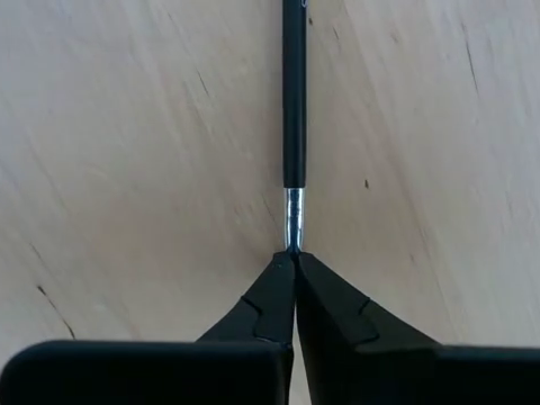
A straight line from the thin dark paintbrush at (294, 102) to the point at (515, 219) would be 3.0 inches long.
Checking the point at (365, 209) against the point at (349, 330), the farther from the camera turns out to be the point at (365, 209).
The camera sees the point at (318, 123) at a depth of 4.0 inches.
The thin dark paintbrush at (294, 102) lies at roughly 3.8 inches from the camera.
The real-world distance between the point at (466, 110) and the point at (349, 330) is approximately 2.9 inches.
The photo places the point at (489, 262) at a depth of 4.5 inches.
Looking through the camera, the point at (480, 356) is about 1.4 inches away.
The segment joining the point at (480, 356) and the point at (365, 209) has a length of 2.9 inches.
